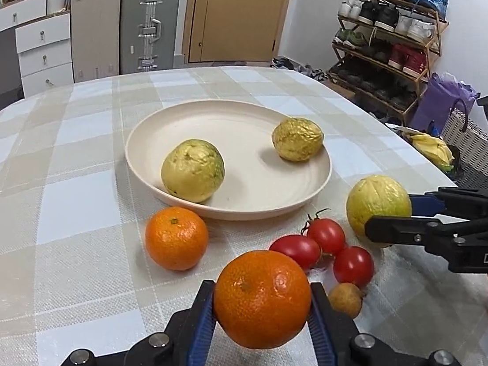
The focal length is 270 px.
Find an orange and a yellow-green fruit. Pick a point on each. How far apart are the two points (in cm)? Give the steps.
Orange: at (262, 291), depth ≈ 9.5 cm
Yellow-green fruit: at (193, 169), depth ≈ 18.1 cm
Difference across the image ≈ 7.6 cm
Depth difference = 18.1 − 9.5 = 8.6 cm
Total distance = √(difference across the image² + depth difference²) = √(7.6² + 8.6²) = 11.5 cm
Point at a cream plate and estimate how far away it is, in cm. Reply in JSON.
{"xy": [262, 185], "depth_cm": 24.5}
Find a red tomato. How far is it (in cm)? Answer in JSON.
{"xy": [352, 265], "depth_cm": 17.2}
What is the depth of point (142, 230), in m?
0.188
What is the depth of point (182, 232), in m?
0.154
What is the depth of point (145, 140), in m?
0.244
